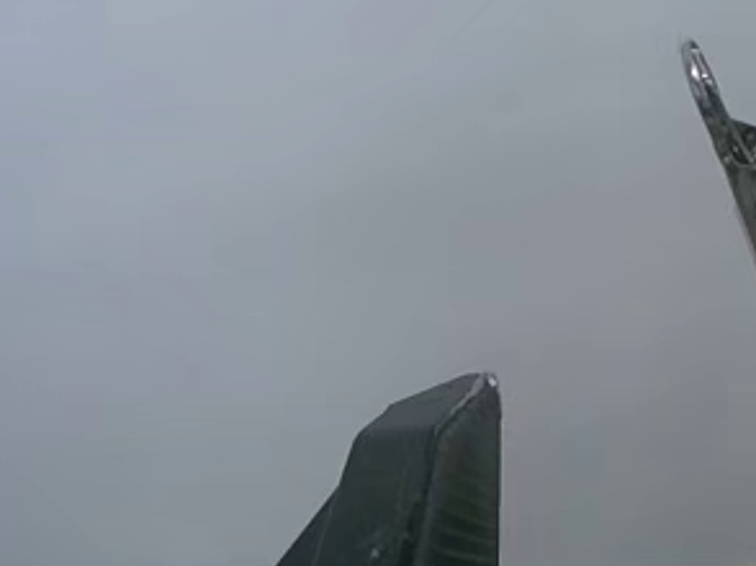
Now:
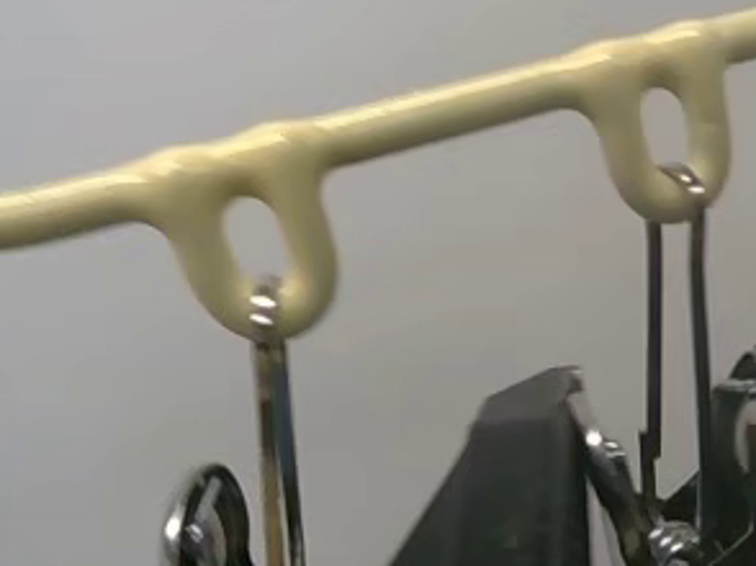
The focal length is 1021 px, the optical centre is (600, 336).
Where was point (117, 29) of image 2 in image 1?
out of view
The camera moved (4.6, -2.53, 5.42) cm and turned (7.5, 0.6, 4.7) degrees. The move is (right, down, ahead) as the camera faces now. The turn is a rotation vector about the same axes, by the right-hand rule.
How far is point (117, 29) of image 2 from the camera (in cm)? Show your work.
In image 1: out of view, so can't triangulate
Depth ≈ 67.5 cm
